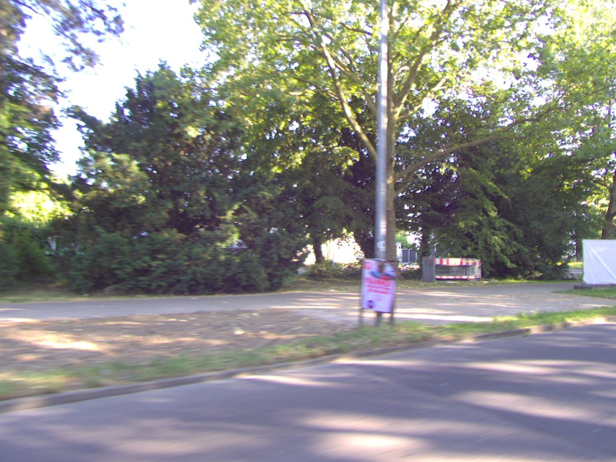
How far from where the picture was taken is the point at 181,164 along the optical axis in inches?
564

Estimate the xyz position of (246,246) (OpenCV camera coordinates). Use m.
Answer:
(-2.22, 0.54, 15.19)

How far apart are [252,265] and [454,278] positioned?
11064 mm

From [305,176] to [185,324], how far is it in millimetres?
12169

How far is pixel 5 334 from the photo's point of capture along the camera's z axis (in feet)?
25.0

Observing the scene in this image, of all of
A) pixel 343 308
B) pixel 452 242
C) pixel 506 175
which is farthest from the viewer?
pixel 506 175

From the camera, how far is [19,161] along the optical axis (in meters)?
14.0

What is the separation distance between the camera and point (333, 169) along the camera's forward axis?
23.0m

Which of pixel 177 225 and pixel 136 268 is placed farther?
pixel 177 225

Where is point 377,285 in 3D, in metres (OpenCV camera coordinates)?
(1.22, 0.92, 7.57)

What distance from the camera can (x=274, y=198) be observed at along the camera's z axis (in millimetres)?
14438

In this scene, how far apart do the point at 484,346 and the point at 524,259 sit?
59.4 ft

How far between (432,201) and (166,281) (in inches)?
595

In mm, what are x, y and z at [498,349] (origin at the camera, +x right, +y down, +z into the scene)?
(3284, 1973, 7554)

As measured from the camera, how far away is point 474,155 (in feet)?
86.8

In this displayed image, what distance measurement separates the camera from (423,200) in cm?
2328

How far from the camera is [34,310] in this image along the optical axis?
10499 mm

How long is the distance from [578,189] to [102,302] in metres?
30.6

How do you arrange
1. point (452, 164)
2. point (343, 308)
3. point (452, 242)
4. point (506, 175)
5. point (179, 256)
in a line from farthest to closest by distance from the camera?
point (506, 175)
point (452, 164)
point (452, 242)
point (179, 256)
point (343, 308)

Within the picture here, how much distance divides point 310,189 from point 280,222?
4131mm

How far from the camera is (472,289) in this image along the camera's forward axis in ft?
58.3

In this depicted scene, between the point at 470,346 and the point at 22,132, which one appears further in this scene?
the point at 22,132
